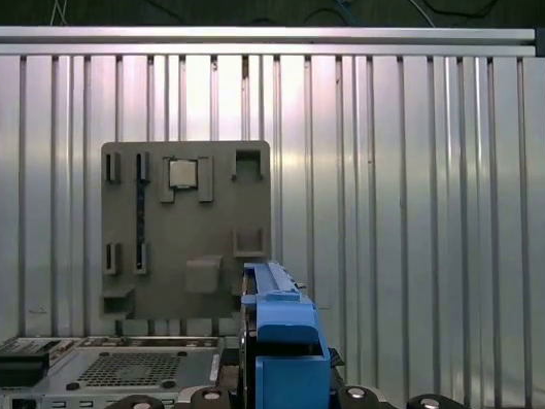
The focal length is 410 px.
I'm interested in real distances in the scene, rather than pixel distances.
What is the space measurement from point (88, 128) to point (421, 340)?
0.501 m

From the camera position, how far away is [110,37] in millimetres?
506

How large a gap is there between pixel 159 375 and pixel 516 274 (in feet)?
1.510

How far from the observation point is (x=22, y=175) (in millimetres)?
493

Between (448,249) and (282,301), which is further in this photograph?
(448,249)

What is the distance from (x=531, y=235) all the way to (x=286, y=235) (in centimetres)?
32.0

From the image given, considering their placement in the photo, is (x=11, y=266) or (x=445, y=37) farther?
(x=445, y=37)

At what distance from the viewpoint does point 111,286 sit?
486 millimetres

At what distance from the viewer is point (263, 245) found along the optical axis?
18.68 inches

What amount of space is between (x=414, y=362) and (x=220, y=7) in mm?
1261

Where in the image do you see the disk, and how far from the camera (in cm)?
[282,345], 12.2 cm

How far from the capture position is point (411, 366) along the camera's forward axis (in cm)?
52.5

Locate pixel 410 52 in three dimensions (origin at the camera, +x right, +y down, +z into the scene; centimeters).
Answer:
(17.8, -19.7, 53.8)

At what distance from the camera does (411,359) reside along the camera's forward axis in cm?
52.5

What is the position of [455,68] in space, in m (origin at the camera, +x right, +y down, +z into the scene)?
(0.238, -0.177, 0.544)

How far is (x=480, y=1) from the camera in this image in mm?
1457

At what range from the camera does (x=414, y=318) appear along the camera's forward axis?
0.528m
